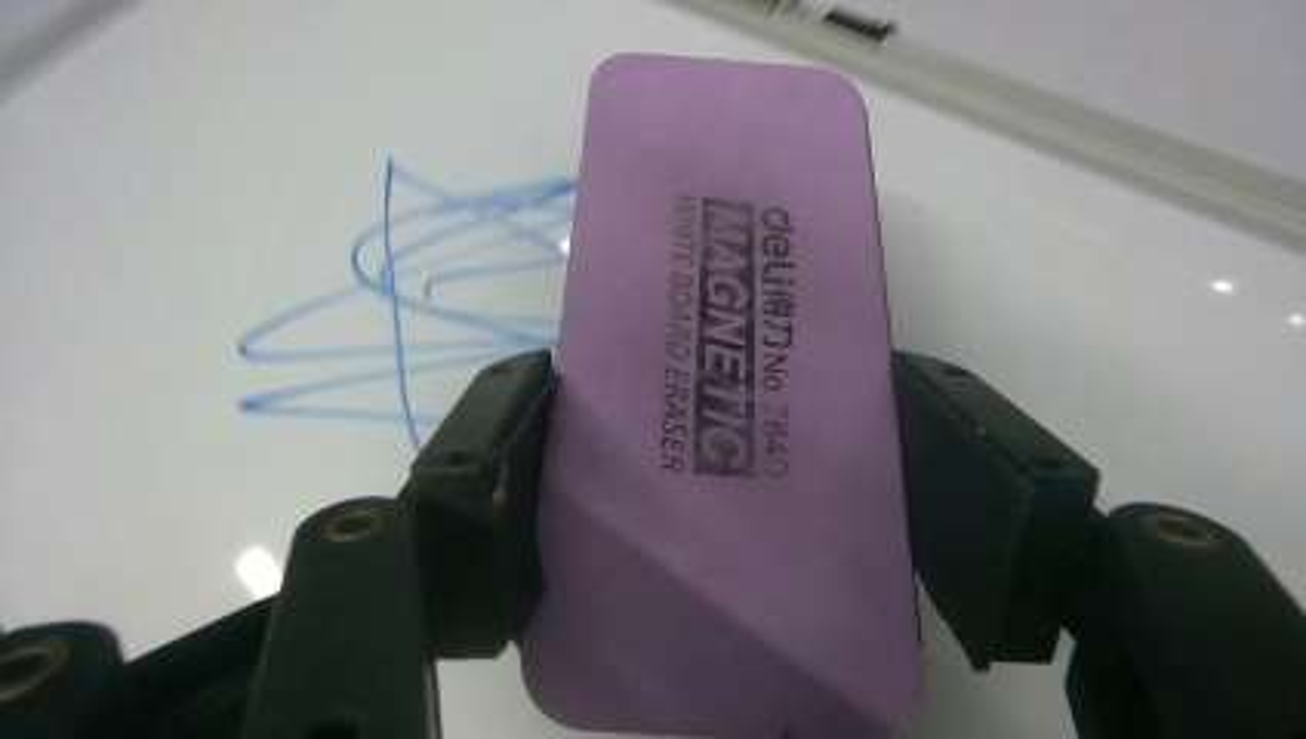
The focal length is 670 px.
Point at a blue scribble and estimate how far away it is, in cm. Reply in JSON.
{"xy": [451, 244], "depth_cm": 17.6}
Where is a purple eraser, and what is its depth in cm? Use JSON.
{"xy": [722, 626], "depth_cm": 8.2}
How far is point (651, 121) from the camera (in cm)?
11.3
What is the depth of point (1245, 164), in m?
0.152
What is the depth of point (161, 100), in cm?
22.1
